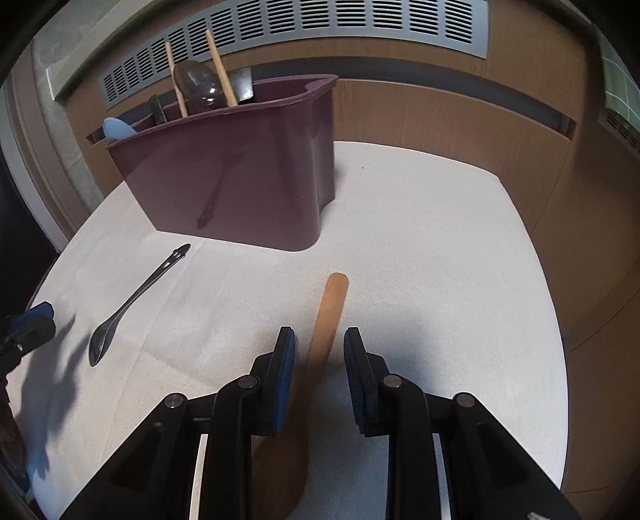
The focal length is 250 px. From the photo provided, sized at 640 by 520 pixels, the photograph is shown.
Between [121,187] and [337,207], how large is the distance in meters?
0.376

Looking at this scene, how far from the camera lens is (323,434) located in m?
0.097

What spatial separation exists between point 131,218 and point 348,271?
0.265 m

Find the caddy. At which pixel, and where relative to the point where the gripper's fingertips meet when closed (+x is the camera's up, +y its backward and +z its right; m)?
[239, 175], offset (0.090, 0.002, -0.046)

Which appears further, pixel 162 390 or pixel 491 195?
pixel 491 195

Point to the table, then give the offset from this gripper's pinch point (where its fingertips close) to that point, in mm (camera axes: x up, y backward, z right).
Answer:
(440, 249), offset (52, -33, 87)

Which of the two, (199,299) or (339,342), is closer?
(339,342)

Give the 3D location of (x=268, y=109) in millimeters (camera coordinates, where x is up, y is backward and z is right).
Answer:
(72, -92, -22)

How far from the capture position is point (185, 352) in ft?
0.418

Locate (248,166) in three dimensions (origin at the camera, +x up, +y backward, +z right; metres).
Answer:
(0.057, -0.121, -0.038)

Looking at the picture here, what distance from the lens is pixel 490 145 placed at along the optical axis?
0.699 ft

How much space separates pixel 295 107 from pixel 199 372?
0.147m

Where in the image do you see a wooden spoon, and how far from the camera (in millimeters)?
[325,320], 135 millimeters

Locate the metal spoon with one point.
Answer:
[101, 339]

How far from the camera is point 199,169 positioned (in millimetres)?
130

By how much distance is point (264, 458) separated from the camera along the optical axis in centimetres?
9.0

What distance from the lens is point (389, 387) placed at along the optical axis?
0.251ft

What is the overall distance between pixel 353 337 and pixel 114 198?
413 millimetres

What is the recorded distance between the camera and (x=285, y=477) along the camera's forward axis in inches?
3.25

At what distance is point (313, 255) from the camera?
168 millimetres

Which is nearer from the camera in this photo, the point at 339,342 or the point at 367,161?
the point at 339,342
